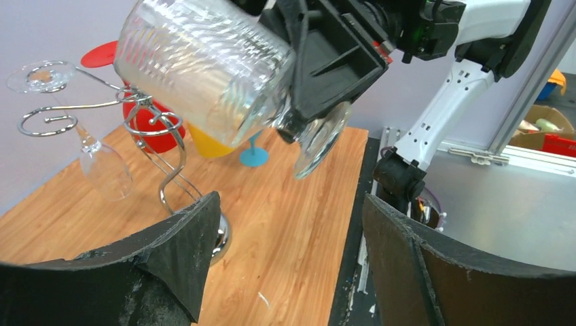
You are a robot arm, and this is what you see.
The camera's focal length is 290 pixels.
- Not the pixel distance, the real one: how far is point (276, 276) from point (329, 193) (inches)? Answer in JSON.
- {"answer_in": 9.0}
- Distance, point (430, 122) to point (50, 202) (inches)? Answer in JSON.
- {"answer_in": 31.7}
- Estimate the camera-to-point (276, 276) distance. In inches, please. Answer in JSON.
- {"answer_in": 20.7}
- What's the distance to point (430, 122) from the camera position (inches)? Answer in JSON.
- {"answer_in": 20.1}
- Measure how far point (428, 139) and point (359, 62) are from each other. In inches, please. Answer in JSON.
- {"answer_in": 14.3}
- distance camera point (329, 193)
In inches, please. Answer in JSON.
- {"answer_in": 26.5}
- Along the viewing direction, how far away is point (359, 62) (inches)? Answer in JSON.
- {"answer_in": 8.1}
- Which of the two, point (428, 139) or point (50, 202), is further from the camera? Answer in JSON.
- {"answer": "point (50, 202)"}
